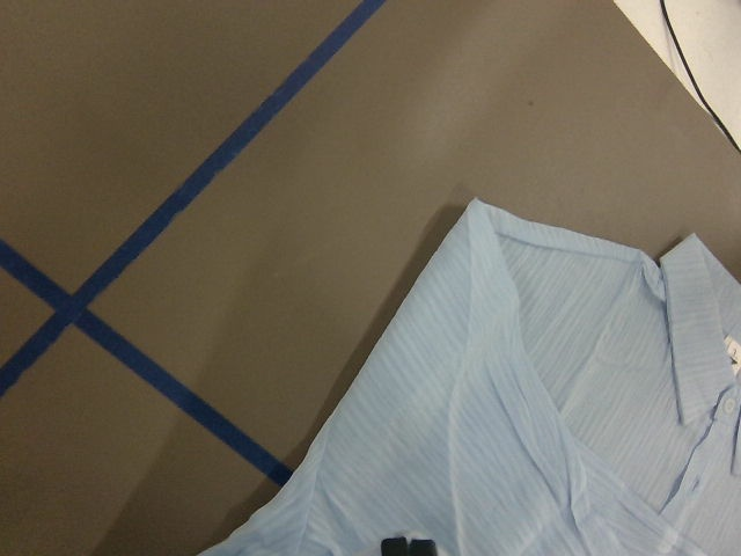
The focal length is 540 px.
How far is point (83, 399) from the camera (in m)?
0.265
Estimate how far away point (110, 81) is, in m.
0.280
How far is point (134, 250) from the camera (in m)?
0.278
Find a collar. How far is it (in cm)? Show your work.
Location: (703, 373)
Edge pixels: (687, 237), (708, 411)
Size in pixels = √((708 − 687)² + (411 − 237)²) = 175 px
Real size ≈ 13.1 cm
Depth = focal length × real size ÷ size in pixels = 540 × 13.1 ÷ 175 = 40.4 cm
